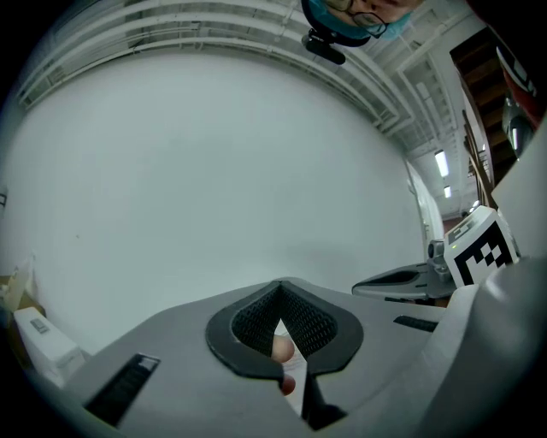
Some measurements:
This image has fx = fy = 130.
Range to the spot at pixel x=195, y=120? (in inches) Tell me briefly. -> The depth is 14.9 in.
Camera distance of the spot at pixel x=230, y=151? (in inches) Tell me briefly. -> Its depth is about 15.7 in.
Quick one: the spot at pixel x=179, y=112 nearer the lens than the spot at pixel x=335, y=126? Reply YES or NO. -> YES
